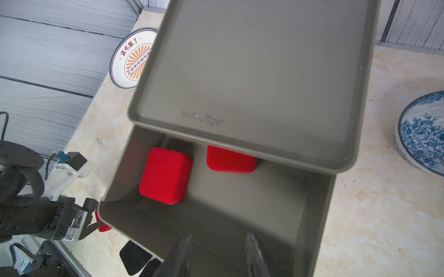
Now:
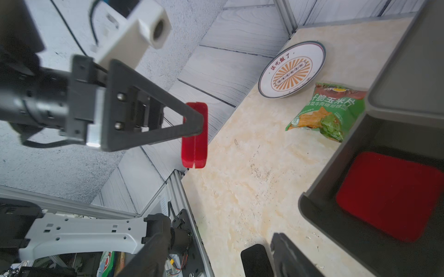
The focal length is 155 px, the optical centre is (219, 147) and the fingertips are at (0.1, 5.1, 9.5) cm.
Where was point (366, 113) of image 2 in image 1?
[136, 122]
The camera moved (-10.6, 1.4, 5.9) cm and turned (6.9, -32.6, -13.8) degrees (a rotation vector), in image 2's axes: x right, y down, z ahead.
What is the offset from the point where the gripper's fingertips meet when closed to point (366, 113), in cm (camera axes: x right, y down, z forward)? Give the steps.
Match in image 1: (136, 122)
Lens distortion: small
Without the rotation = (136, 122) rotated by (-6.9, 32.6, 13.8) degrees = (236, 136)
Shift in x = 236 - 366 = -130 px
Pixels from centre = 236 - 219 = 17 px
Depth = (focal length * move right - pixels from centre * move ahead) / shift = (155 * (-10.6) - 17 * 5.9) / (-130) = (-1643 - 100.3) / (-130) = -1743.3 / (-130) = 13.4 cm
Right of the camera = (x - centre x) * depth / focal length = (366 - 219) * 13.4 / 155 = 12.7 cm
Down from the camera = (y - centre y) * depth / focal length = (113 - 147) * 13.4 / 155 = -2.9 cm
From the fingertips = (right, down, depth) - fingertips = (12.7, -2.9, 13.4) - (0.1, 5.1, 9.5) = (12.6, -8.0, 3.9) cm
Would closing now pinch that exact spot? no
